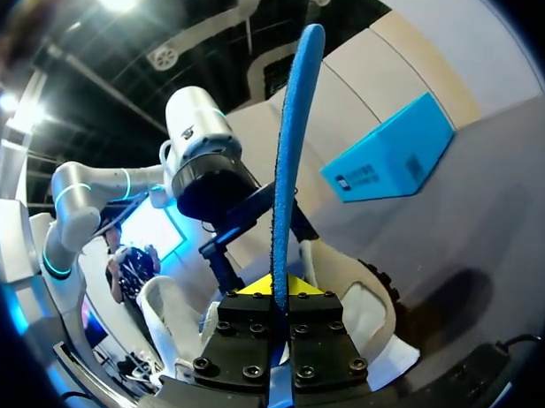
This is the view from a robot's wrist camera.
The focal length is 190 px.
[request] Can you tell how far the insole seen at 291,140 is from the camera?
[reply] 69 millimeters
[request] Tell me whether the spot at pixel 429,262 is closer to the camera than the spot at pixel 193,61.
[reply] Yes
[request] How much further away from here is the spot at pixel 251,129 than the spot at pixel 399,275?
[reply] 1561 millimeters
